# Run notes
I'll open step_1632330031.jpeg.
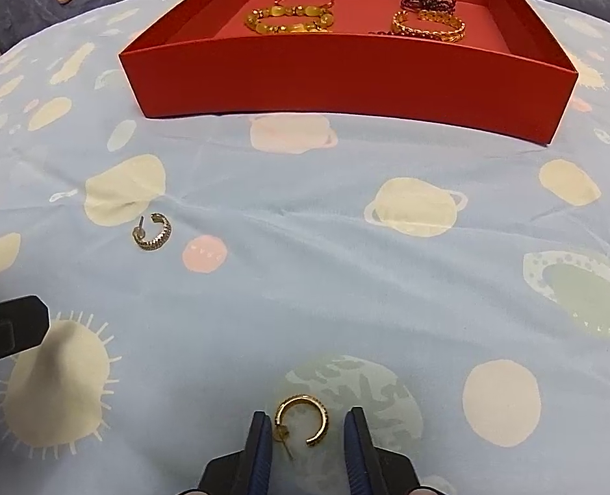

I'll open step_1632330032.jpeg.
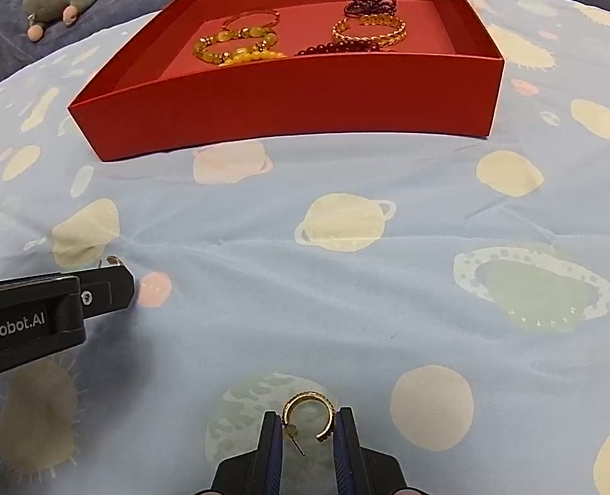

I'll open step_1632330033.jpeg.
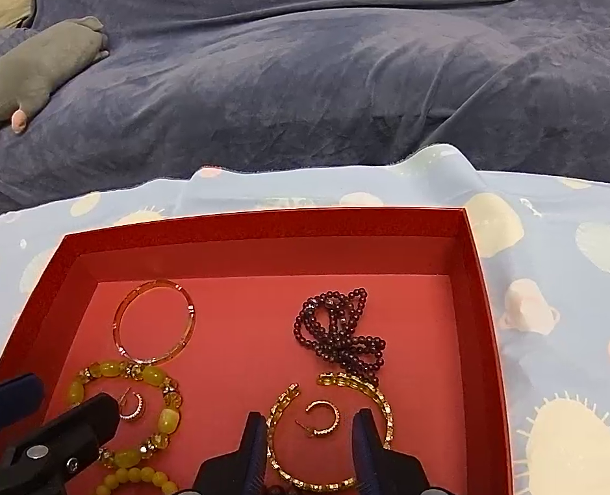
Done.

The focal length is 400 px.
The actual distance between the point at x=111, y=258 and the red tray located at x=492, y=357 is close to 22.6cm.
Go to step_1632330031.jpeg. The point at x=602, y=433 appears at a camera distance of 10.2cm.
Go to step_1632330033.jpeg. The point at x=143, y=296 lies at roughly 24.3cm from the camera.
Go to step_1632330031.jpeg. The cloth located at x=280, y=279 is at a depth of 15.3cm.
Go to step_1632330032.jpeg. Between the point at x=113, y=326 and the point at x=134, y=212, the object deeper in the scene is the point at x=134, y=212.
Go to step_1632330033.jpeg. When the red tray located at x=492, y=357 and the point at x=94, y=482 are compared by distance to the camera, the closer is the red tray located at x=492, y=357.
